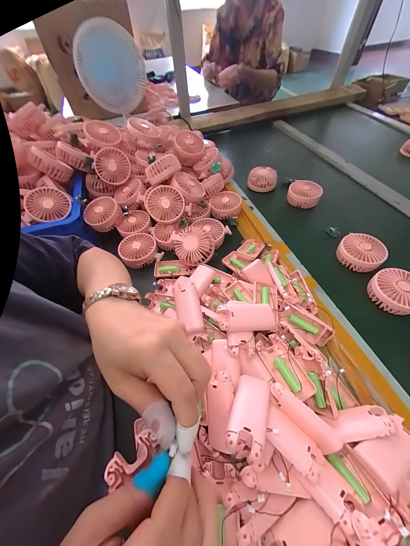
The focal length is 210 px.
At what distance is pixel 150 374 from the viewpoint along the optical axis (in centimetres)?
15.0

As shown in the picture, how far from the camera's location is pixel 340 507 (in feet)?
0.724

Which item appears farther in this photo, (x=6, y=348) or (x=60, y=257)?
(x=60, y=257)

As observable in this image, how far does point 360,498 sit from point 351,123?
49.69 inches

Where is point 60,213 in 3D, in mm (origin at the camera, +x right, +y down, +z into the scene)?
(-342, -141, 488)

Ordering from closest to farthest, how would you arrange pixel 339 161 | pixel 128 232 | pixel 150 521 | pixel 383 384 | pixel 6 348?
pixel 150 521, pixel 6 348, pixel 383 384, pixel 128 232, pixel 339 161

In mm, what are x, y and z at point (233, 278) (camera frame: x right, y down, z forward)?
(58, 12, 428)

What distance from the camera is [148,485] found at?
0.138m

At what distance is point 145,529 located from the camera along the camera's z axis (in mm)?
115

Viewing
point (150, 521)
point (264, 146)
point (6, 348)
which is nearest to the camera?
point (150, 521)

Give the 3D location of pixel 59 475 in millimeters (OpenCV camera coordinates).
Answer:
(-157, 219, 223)

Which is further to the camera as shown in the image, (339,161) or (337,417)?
(339,161)

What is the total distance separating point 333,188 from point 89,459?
2.931 feet

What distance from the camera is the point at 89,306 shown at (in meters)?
0.216

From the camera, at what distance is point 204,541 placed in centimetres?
12.4

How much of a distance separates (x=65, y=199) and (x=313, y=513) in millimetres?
685

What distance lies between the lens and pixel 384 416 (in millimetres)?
268

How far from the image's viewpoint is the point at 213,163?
581mm

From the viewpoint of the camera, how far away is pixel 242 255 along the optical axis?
46.2cm

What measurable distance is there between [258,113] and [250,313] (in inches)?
38.48

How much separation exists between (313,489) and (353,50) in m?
1.505

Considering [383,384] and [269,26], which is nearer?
[383,384]

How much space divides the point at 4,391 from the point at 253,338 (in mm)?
291
